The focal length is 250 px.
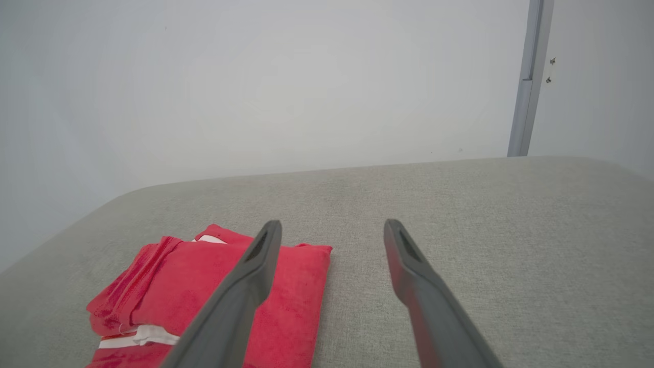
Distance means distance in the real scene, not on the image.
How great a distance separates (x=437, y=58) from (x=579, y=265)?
0.461 meters

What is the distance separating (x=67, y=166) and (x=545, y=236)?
4.574ft

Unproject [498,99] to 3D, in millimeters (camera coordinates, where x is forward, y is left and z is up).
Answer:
(542, -373, 178)

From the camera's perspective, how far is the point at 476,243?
257 millimetres

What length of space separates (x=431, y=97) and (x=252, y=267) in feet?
1.952

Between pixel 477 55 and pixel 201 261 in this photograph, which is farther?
pixel 477 55

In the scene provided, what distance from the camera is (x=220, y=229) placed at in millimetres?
339

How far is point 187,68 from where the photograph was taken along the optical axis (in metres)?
0.648

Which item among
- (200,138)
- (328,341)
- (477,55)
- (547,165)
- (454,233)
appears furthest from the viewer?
(200,138)

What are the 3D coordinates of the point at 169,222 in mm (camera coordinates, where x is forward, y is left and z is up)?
(426, 266, -69)

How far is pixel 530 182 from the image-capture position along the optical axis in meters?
0.344

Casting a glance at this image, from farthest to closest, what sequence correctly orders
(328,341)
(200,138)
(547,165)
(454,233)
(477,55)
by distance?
(200,138) > (477,55) > (547,165) > (454,233) > (328,341)

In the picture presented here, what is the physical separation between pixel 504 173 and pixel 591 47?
0.446 m

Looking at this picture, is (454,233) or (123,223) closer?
(454,233)

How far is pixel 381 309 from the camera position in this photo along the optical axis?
0.715 feet

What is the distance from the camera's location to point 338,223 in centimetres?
32.6

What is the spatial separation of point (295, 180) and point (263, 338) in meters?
0.310

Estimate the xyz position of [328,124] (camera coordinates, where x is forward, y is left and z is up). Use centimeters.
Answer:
(64.7, -0.4, 14.4)

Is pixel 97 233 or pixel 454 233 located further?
pixel 97 233

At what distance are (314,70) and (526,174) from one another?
465 millimetres

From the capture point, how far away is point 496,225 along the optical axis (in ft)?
0.904

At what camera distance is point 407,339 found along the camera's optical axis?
0.195 metres

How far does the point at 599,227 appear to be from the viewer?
0.249 meters
